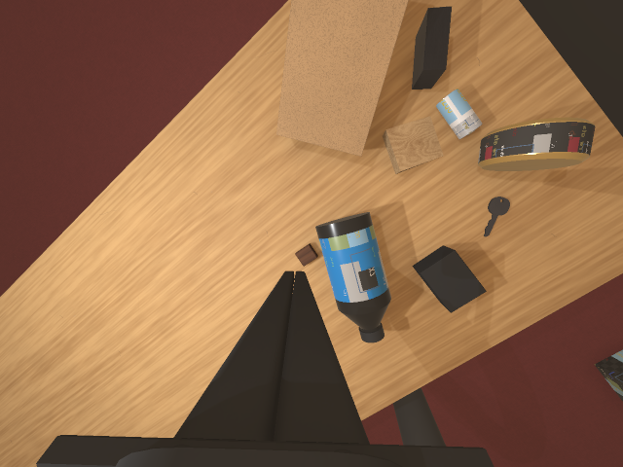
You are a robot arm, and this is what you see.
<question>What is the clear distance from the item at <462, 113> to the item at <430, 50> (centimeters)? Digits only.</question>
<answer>2.1</answer>
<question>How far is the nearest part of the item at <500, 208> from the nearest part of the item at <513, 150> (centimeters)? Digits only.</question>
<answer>3.0</answer>
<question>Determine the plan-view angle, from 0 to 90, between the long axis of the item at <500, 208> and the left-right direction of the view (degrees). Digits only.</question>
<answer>71</answer>
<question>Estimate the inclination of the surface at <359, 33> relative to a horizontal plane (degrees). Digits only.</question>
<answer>22</answer>
